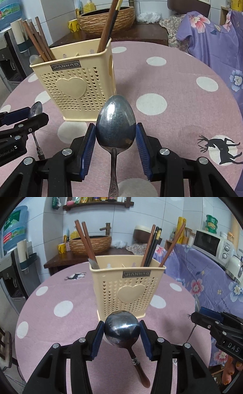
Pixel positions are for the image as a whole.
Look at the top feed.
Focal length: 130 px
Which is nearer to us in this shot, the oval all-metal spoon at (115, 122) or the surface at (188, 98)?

the oval all-metal spoon at (115, 122)

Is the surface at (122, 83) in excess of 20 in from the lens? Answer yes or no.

no

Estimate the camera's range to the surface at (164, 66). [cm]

40.8 cm

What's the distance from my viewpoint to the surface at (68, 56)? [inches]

9.7 in

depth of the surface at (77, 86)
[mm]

215 mm

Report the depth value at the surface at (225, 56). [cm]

51.3 cm

